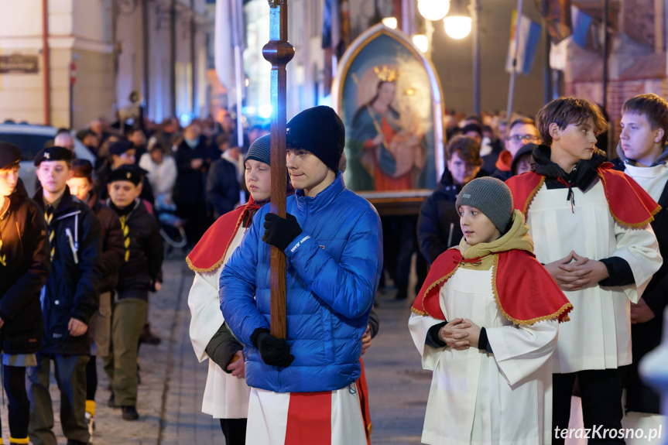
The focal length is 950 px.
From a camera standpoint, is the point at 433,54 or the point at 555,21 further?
the point at 433,54

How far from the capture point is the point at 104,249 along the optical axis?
704cm

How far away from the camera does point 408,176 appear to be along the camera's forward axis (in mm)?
12109

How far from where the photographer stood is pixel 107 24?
28.9 m

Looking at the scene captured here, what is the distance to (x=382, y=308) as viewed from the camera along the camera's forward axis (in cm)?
1159

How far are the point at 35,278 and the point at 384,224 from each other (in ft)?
24.0

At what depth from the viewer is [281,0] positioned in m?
3.63

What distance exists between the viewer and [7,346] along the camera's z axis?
18.6ft

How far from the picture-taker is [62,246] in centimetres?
625

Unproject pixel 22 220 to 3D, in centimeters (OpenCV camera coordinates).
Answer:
(-188, -1, 573)

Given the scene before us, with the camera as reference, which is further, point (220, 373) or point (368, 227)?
point (220, 373)

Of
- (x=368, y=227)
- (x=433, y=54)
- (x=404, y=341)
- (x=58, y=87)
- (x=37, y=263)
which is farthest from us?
(x=433, y=54)

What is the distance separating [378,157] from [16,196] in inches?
267

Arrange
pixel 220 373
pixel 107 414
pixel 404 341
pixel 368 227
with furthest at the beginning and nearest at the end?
pixel 404 341, pixel 107 414, pixel 220 373, pixel 368 227

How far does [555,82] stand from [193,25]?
31.4 meters

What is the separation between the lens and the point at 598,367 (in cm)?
465

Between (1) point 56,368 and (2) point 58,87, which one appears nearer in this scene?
(1) point 56,368

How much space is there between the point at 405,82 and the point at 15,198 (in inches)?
280

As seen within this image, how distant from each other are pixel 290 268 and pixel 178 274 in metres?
11.4

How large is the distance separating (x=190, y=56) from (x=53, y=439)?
49.9m

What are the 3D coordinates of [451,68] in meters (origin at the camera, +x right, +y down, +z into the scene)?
(4.40, -5.76, 35.47)

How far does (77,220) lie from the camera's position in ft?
20.5

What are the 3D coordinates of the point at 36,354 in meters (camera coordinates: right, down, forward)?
(-1.89, 0.83, 6.02)
